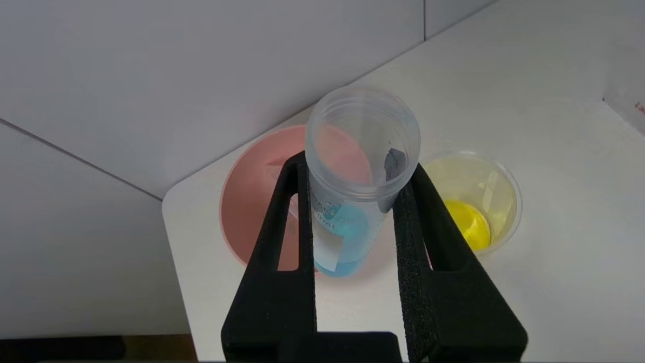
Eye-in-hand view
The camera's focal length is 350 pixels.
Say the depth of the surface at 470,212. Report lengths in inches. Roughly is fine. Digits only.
13

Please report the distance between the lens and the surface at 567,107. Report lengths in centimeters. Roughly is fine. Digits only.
36

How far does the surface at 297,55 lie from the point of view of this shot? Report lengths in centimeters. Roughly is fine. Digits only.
37

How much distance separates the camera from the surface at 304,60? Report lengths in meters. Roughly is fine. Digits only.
0.38

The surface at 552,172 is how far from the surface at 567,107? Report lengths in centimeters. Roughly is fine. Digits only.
8

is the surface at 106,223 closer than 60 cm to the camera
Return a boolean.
True

